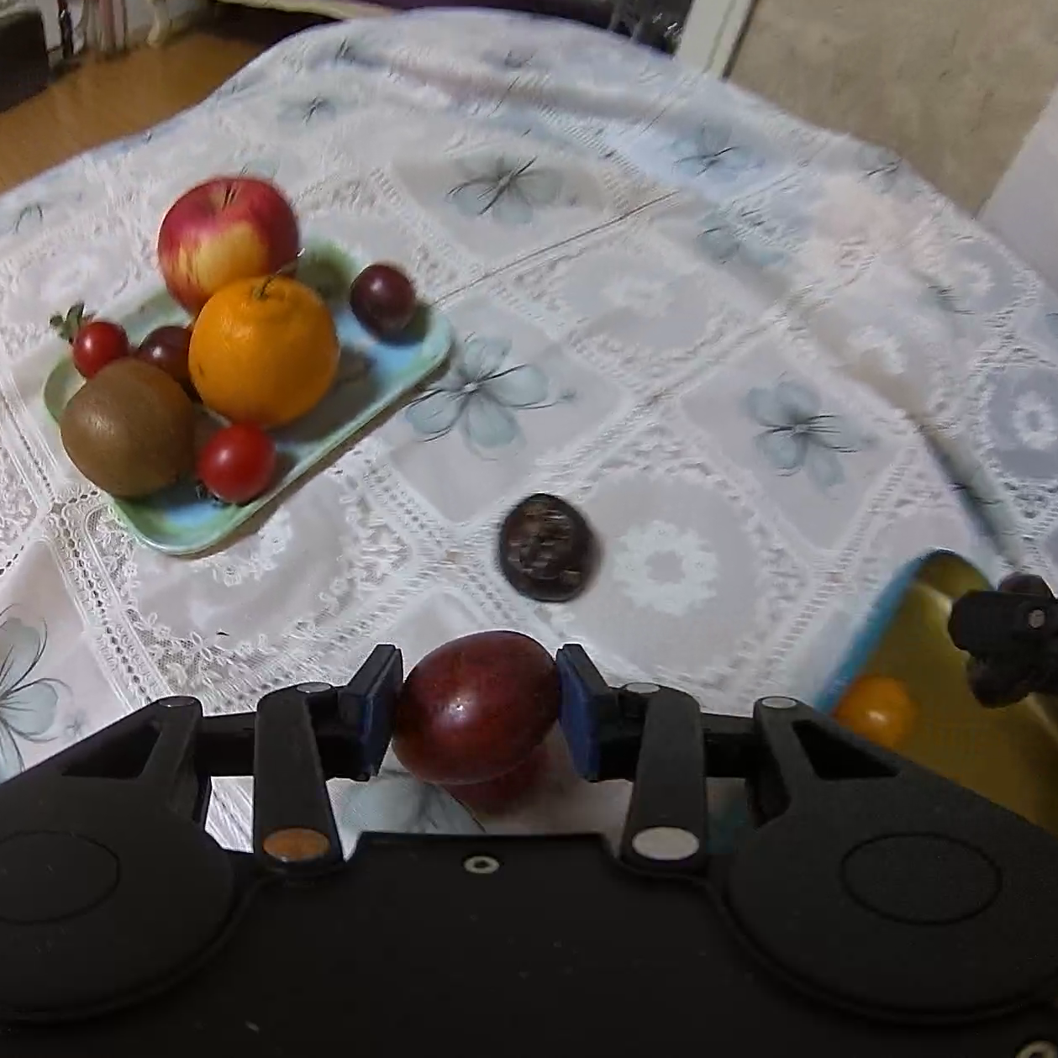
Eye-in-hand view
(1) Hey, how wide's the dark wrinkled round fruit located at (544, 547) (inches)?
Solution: 1.5 in
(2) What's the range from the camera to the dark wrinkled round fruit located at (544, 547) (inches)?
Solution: 9.5 in
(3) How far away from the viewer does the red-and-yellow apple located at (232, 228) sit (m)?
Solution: 0.249 m
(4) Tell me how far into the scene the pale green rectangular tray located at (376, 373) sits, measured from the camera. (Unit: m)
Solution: 0.305 m
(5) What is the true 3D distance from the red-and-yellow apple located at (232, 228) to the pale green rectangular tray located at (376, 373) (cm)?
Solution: 10.3 cm
